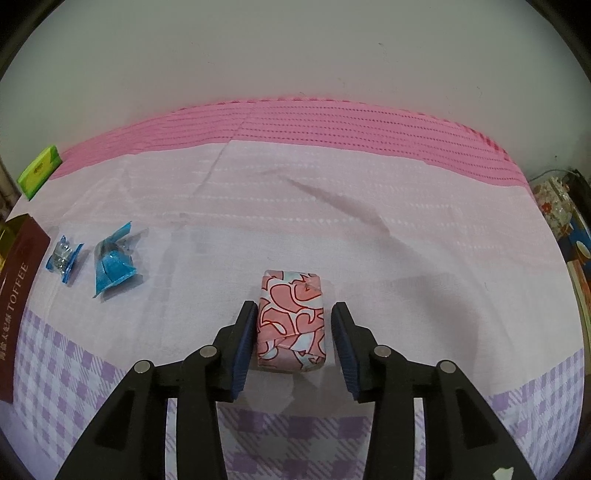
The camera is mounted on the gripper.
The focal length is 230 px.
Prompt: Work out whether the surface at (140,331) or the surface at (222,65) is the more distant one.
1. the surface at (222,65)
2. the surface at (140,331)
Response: 1.

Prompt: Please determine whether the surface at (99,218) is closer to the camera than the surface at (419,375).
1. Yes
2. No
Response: 2.

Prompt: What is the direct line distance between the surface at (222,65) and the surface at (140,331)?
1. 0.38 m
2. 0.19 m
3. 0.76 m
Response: 1.

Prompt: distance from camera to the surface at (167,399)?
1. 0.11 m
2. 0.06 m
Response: 2.

